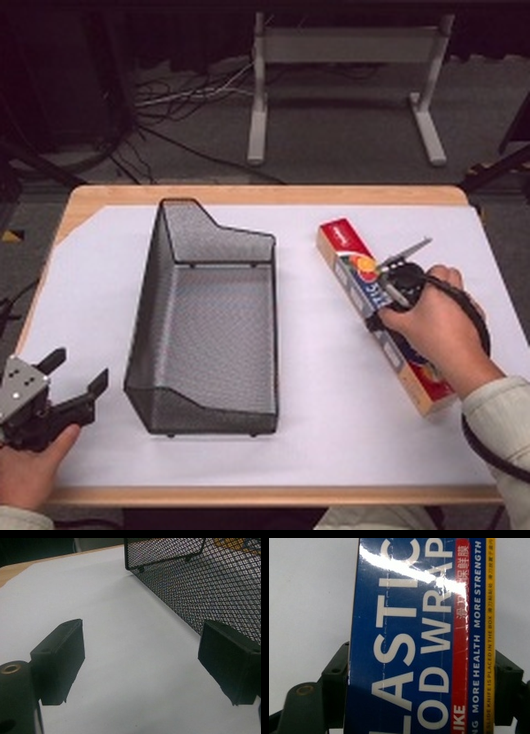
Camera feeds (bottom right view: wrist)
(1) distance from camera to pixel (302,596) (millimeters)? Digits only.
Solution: 123
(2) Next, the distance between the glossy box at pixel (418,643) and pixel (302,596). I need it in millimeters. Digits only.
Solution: 99
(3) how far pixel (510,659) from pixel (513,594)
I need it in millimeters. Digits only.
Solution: 43
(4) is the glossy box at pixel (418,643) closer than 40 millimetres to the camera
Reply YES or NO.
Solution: NO
